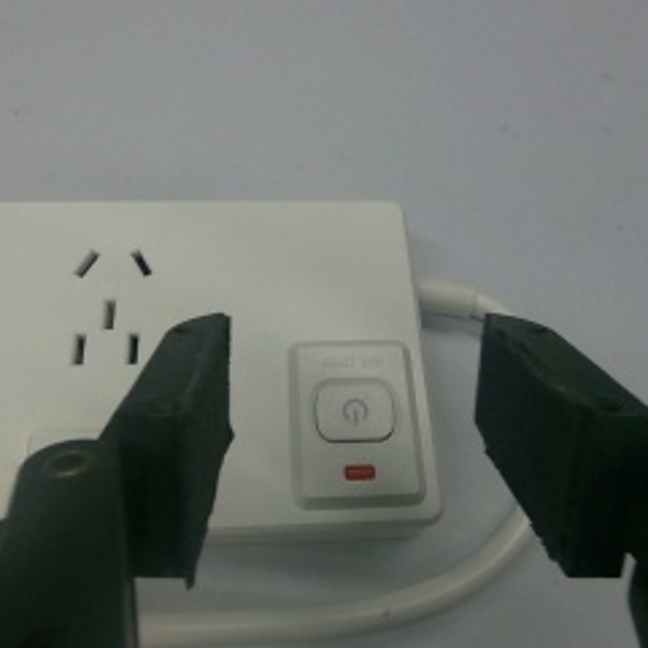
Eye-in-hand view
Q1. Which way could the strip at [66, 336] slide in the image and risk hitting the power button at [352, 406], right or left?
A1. right

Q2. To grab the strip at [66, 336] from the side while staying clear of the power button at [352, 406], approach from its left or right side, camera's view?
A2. left

